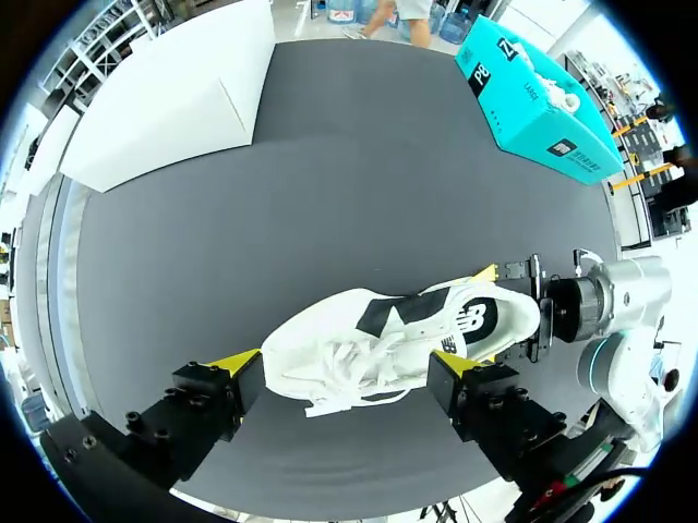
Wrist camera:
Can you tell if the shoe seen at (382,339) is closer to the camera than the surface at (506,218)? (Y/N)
Y
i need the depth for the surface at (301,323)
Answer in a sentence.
Seen from the camera, the surface at (301,323) lies at a depth of 21.8 centimetres.
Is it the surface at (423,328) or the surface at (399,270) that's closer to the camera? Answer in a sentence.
The surface at (423,328) and the surface at (399,270) differ in depth, and the closer of them is the surface at (423,328).
